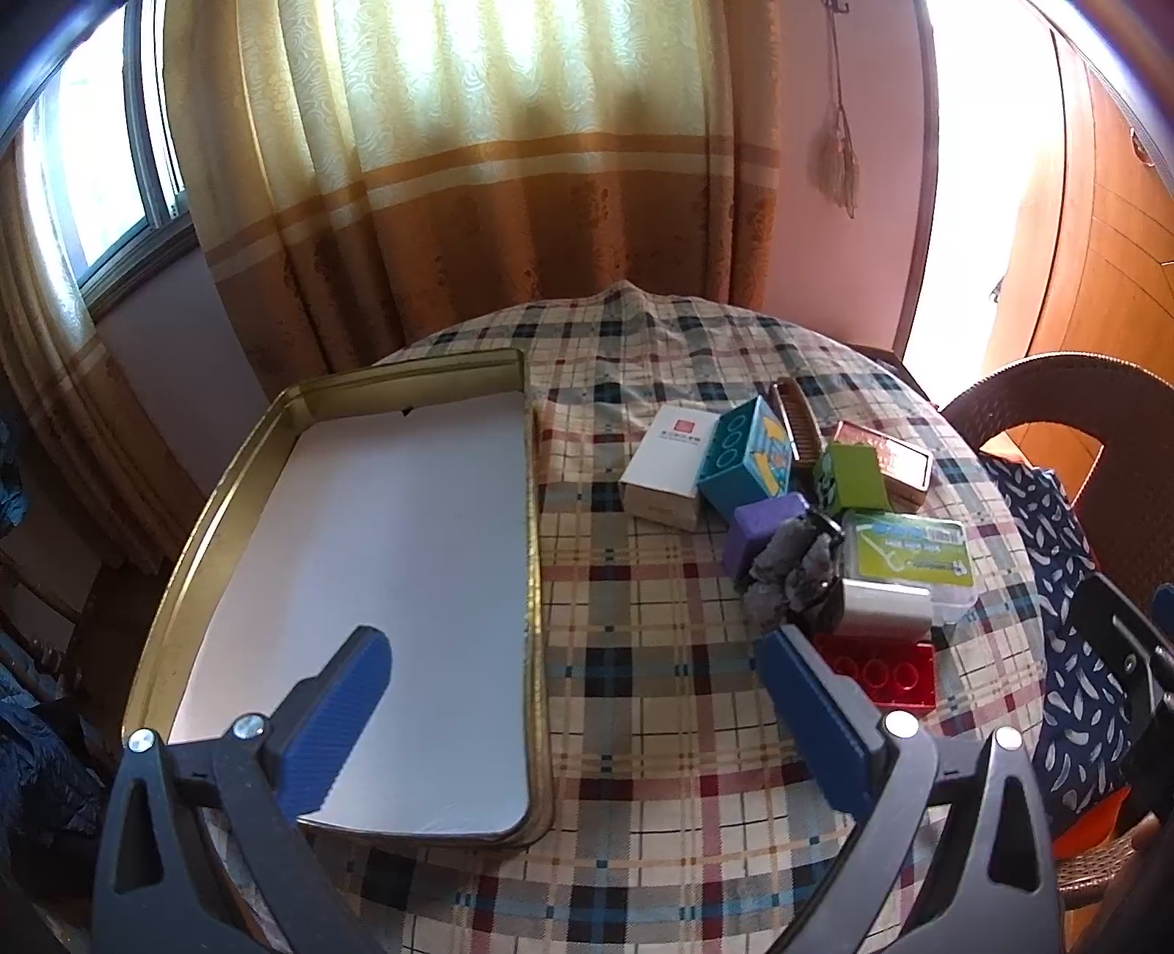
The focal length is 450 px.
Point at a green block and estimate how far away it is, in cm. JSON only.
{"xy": [851, 478], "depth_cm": 20.3}
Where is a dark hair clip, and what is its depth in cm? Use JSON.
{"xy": [792, 580], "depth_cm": 15.1}
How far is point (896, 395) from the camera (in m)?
0.288
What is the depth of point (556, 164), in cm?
52.2
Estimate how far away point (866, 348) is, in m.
0.802
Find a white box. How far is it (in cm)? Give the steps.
Position in the image: (670, 464)
Endpoints: (632, 456), (699, 471)
Size in the image = sqrt((699 - 632)^2 + (471 - 456)^2) = 69 px
True size: about 3.7 cm
Depth = focal length * true size / size in the image = 450 * 3.7 / 69 = 24.1 cm
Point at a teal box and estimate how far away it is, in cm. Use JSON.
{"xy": [747, 454], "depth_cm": 20.3}
